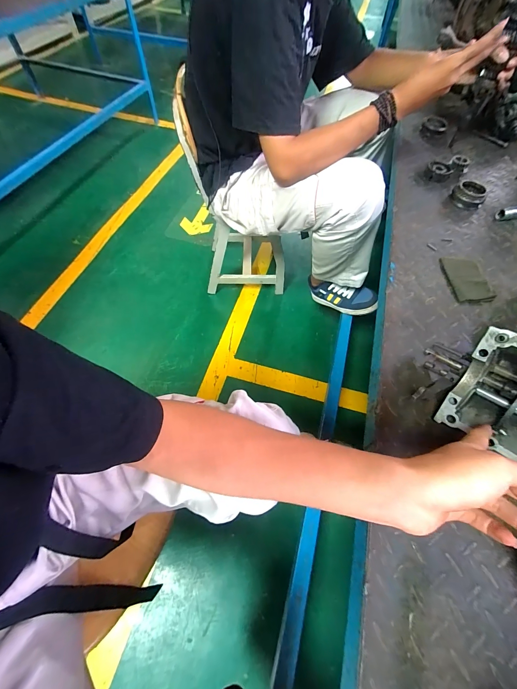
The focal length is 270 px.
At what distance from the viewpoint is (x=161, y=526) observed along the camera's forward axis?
53.2 cm

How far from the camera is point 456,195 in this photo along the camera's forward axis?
624mm

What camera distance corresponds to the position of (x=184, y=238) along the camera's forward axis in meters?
1.599

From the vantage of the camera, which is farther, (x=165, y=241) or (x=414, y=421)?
(x=165, y=241)

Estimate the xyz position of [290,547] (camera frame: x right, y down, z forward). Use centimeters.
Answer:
(10.0, 64.1, 86.1)

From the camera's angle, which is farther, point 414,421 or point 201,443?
point 414,421

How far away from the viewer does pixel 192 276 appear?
4.757 feet

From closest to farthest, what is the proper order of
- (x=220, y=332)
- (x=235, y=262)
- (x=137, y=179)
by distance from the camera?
(x=220, y=332) < (x=235, y=262) < (x=137, y=179)

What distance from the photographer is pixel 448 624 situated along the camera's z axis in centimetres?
28.0

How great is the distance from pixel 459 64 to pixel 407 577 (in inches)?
33.19

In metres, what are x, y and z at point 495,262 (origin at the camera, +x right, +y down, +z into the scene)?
(0.474, -0.164, 0.544)

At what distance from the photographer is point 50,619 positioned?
1.176 feet

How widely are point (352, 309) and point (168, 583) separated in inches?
42.18

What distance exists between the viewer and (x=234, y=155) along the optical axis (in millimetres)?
795

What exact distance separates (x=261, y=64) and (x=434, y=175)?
46.7cm

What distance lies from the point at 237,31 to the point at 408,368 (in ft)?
2.363

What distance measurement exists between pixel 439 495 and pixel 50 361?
0.319 metres

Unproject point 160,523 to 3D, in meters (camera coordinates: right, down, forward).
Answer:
(-0.191, 0.350, 0.533)

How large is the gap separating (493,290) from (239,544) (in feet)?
3.214

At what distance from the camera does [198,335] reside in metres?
1.274

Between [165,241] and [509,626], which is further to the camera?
[165,241]

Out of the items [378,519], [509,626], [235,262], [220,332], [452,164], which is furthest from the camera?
[235,262]

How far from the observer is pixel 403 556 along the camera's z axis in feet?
1.001
